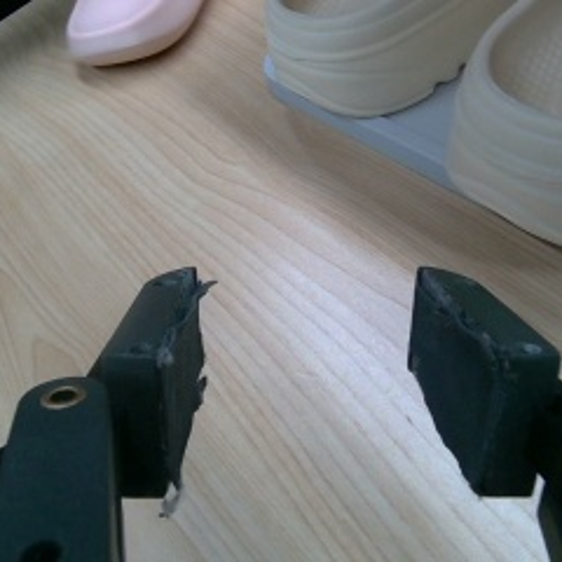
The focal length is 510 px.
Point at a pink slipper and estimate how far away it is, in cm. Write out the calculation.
Location: (120, 29)
Edges: (69, 32), (183, 32)
Apparent size = 183 - 69 = 114 px
True size ≈ 7.6 cm
Distance from the camera = focal length · true size / apparent size = 510 · 7.6 / 114 = 34.0 cm
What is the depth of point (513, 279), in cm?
19.2
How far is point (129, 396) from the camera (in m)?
0.072
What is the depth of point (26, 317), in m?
0.246
